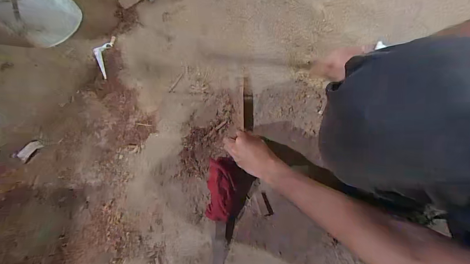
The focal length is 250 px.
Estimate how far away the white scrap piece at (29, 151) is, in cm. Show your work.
Endpoints: (19, 159), (40, 141)
Real span: about 6.5 cm
Span in the image = sqrt((40 - 19)^2 + (159 - 141)^2) = 28 px
Depth = focal length * real span / span in the image = 250 * 6.5 / 28 = 58.0 cm
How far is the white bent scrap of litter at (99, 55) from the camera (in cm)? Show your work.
Endpoints: (113, 35), (104, 79)
Real span: about 11.8 cm
Span in the image = sqrt((113 - 104)^2 + (79 - 35)^2) = 45 px
Depth = focal length * real span / span in the image = 250 * 11.8 / 45 = 65.6 cm
